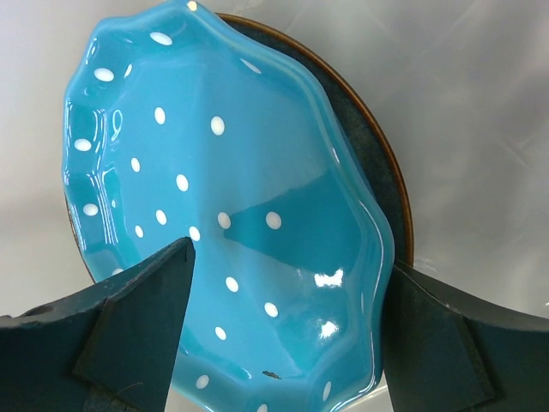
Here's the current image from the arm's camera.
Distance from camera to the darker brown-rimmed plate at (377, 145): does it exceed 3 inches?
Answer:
yes
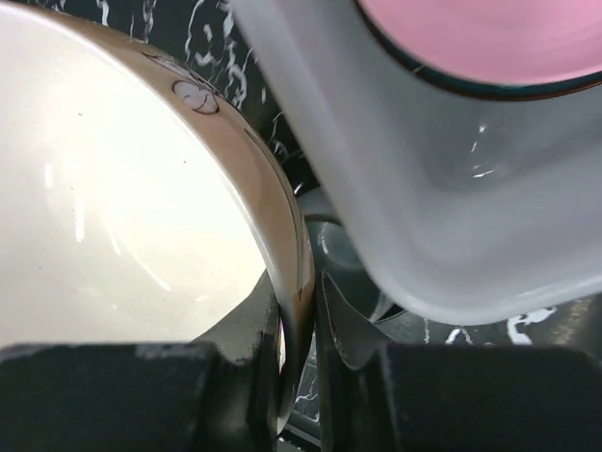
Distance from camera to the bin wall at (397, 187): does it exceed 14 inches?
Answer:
no
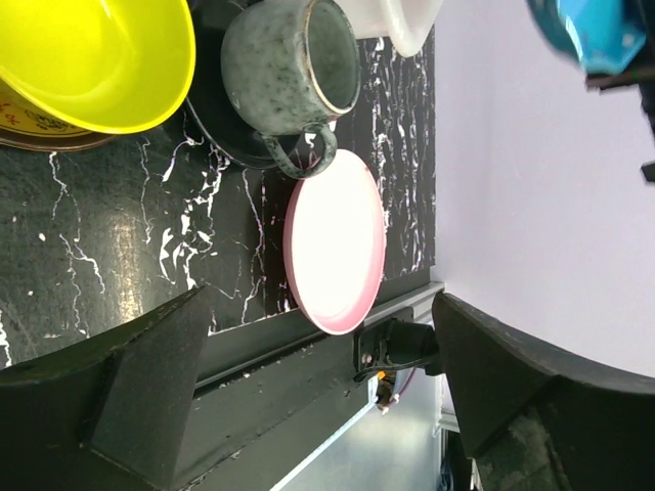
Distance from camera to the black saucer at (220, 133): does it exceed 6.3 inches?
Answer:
yes
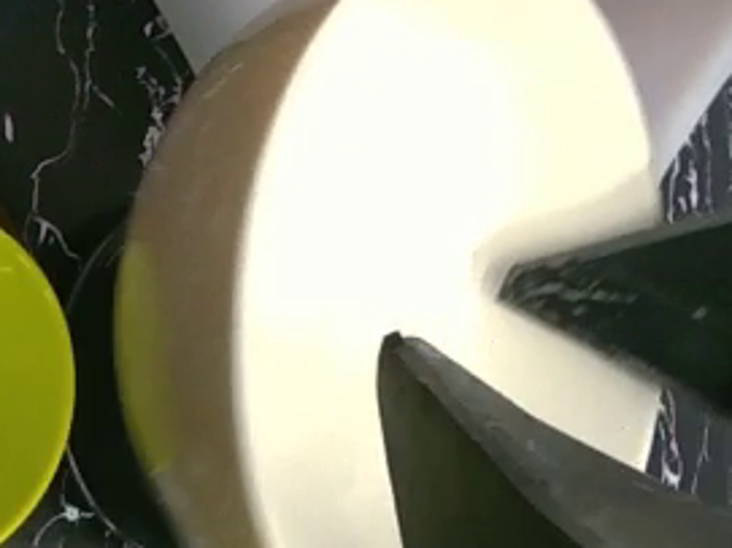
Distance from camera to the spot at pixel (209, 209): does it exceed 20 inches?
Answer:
no
